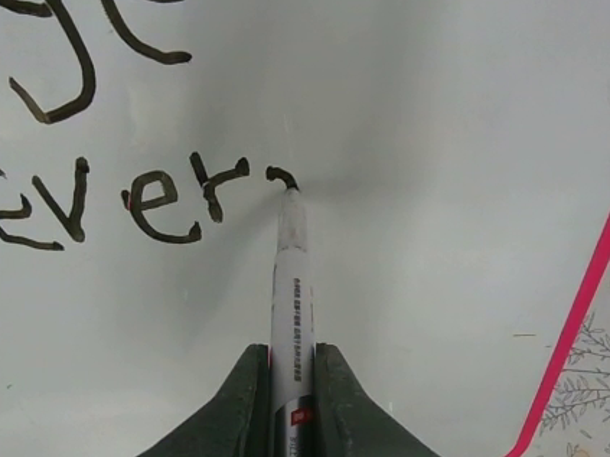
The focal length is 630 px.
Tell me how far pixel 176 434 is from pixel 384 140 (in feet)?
0.37

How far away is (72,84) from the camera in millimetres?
161

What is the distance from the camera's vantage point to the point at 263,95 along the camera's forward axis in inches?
6.57

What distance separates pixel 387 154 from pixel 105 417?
160mm

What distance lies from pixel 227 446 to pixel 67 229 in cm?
12.6

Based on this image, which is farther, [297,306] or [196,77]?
[196,77]

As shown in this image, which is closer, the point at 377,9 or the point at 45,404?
the point at 377,9

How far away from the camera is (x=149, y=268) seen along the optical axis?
0.20 m

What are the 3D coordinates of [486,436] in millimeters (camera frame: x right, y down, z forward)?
(83, 95, 278)

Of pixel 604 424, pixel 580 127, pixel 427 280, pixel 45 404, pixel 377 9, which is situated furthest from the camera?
pixel 604 424

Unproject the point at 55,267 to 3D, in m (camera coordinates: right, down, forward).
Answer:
(-0.080, 0.013, 0.198)

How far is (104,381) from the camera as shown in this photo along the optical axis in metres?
0.23

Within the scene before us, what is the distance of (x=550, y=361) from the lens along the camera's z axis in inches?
9.73

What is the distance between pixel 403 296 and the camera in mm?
218

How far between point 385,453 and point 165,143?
11.7 cm

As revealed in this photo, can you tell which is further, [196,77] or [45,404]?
[45,404]

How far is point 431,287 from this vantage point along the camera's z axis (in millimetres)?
217

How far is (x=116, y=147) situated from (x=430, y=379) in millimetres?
153

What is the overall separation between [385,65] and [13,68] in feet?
0.31

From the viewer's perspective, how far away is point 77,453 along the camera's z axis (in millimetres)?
266

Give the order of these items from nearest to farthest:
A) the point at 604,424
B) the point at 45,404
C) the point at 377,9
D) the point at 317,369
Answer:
1. the point at 317,369
2. the point at 377,9
3. the point at 45,404
4. the point at 604,424

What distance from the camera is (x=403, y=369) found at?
0.802 feet

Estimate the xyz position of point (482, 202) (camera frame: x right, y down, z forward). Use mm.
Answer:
(55, -8, 195)
